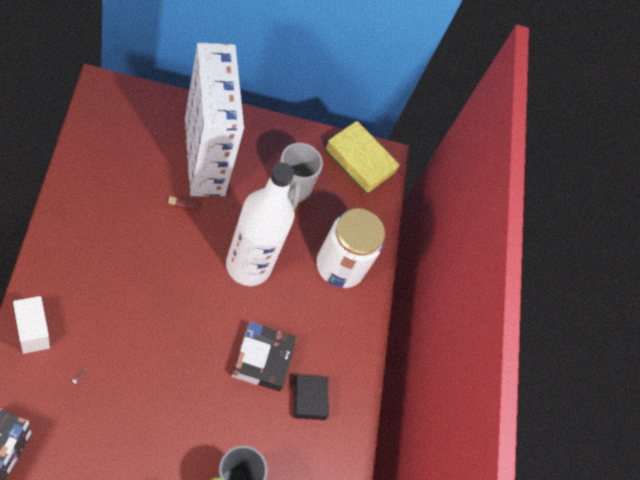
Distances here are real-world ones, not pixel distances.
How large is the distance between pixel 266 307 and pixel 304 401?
0.173 metres

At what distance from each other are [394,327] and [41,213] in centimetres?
67.2

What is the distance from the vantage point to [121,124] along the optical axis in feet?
5.019

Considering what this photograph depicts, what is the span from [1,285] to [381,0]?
1323mm

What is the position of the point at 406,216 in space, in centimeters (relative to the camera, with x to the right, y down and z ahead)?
(17.5, -4.7, 178.7)

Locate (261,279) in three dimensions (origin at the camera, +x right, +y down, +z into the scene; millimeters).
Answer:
(-95, 64, 1440)

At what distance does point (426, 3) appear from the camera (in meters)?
1.563

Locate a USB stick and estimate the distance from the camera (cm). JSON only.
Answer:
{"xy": [184, 203], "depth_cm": 147.8}

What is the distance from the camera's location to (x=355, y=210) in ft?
4.596

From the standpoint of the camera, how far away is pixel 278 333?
4.569 ft

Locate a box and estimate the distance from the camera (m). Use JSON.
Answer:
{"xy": [213, 119], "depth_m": 1.322}

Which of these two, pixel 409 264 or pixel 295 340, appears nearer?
pixel 295 340

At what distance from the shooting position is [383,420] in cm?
159.4

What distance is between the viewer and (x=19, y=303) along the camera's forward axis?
1296mm

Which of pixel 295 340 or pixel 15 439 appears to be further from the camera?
pixel 295 340

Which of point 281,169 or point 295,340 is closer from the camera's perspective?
point 281,169

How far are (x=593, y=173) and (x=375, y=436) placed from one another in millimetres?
1844

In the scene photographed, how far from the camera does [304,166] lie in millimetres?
1548

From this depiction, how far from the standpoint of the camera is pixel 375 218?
1.403 metres
